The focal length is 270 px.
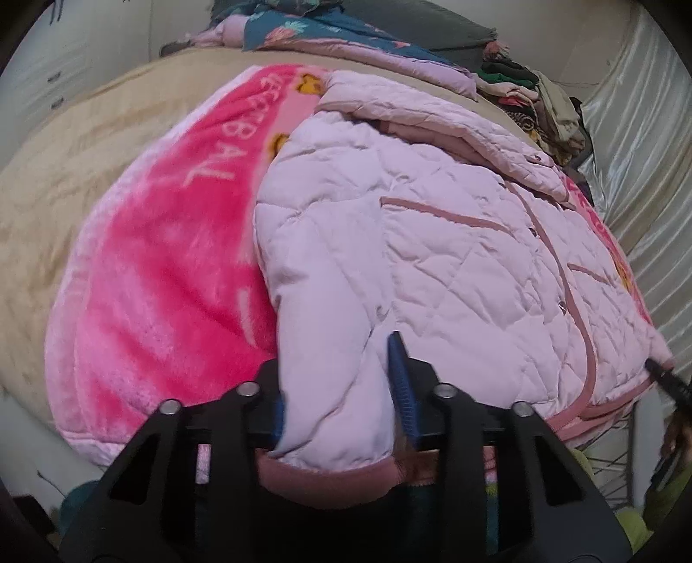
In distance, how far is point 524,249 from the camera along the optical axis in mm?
213

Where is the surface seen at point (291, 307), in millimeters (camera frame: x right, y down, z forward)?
(-24, 14, 115)

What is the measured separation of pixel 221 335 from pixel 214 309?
0.017m

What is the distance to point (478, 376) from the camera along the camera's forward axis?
123 millimetres

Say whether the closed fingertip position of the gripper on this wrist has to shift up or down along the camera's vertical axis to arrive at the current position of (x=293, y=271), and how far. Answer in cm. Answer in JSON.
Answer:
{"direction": "up", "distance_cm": 3.7}

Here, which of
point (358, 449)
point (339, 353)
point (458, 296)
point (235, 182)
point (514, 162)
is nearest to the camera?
point (358, 449)

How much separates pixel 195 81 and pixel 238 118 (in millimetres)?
399

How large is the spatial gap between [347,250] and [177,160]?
21.3 centimetres

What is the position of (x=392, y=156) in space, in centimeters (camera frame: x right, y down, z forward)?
(4.9, -12.3, 25.5)

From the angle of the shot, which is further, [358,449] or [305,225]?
[305,225]

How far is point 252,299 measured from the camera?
0.519 ft

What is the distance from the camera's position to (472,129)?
285mm

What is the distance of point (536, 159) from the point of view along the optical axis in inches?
13.87

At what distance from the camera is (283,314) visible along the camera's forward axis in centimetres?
11.5

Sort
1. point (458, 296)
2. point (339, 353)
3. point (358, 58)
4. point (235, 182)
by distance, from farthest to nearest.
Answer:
1. point (358, 58)
2. point (235, 182)
3. point (458, 296)
4. point (339, 353)

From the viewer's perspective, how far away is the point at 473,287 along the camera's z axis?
164 mm

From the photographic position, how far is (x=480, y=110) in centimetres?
91.5

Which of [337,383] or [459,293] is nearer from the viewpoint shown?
[337,383]

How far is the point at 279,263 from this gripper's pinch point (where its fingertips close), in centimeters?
5.3

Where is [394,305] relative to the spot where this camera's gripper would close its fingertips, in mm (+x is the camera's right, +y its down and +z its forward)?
(27, -19, 13)

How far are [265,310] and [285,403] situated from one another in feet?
0.275

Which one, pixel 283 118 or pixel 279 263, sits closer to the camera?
pixel 279 263

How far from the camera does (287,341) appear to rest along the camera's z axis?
10.3 centimetres

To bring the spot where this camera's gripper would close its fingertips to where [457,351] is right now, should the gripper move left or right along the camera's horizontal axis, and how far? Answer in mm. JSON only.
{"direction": "right", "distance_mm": 61}

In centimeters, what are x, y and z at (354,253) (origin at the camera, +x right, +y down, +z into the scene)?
(0.5, -1.2, 15.1)

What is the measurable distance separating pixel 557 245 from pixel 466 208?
151mm

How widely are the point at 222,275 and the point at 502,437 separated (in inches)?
6.70
